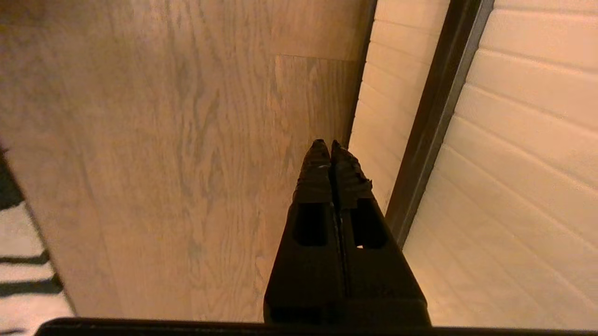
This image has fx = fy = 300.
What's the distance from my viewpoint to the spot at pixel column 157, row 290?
about 23.7 inches

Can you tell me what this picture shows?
A closed gripper points over a brown wood-grain surface, with pale horizontal panelling and a dark strip on the right and a bit of striped fabric at the lower left.

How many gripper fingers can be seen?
There are two gripper fingers.

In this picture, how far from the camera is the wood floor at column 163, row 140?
about 17.8 inches

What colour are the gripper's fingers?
Black

